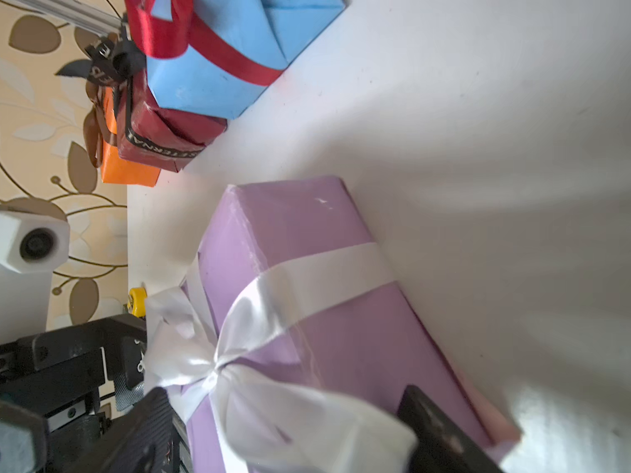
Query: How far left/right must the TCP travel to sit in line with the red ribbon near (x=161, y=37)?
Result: 6.5 cm to the left
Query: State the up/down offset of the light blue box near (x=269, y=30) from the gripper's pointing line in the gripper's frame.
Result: 12.1 cm up
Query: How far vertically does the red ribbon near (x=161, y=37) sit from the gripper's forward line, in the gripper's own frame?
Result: 11.4 cm up
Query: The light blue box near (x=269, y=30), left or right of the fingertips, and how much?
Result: 0.8 cm to the left
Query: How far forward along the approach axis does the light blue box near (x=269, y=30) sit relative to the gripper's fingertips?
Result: Around 14.5 cm
